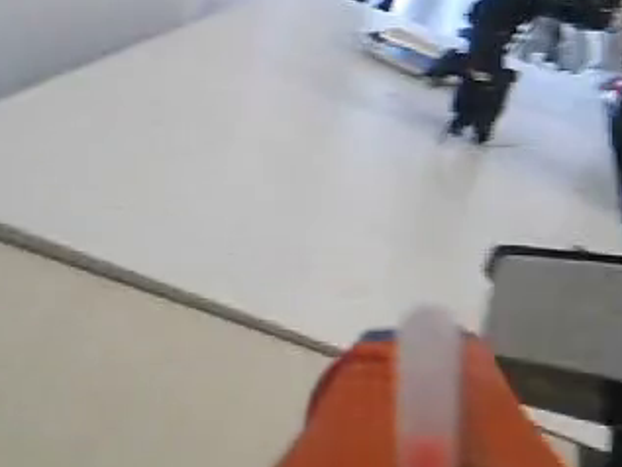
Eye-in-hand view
The actual distance between point (562, 240) and point (383, 30) is close to 0.93 meters.
The distance from the camera to point (383, 30) is 2.00 meters.
Between point (4, 291) and point (562, 240), the one that lies farther from the camera is point (562, 240).
Straight-line distance, point (212, 28) to point (104, 89): 0.47 meters.
In the real scene, point (363, 161) and point (26, 85) are separated by 0.43 meters, point to point.
Seen from the camera, point (212, 28) lies further off than point (104, 89) by about 0.43 meters.
The camera is separated from point (363, 161) by 1.24 meters.
